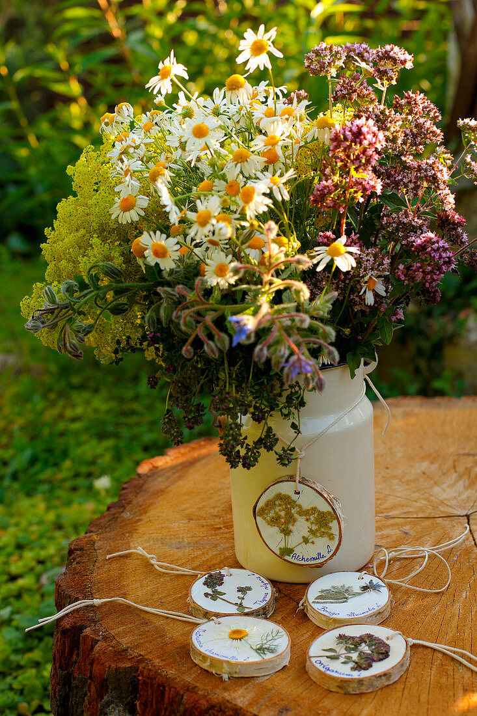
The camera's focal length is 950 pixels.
- What's the camera's distance to the white twine string at <120, 601> in inches? Roughly is fine.
- I'd estimate 20 in.
- What would you say the width of the white daisy flower at <257, 49> is in inches? Roughly is fine.
- Just about 1 in.
- Camera-to-wood slice tag at <357, 658> range in inches? Roughly is fine.
- 18 in or so.
- The wood slice tag at <357, 658> — real length in inches? Roughly is fine.
- 2 in end to end.
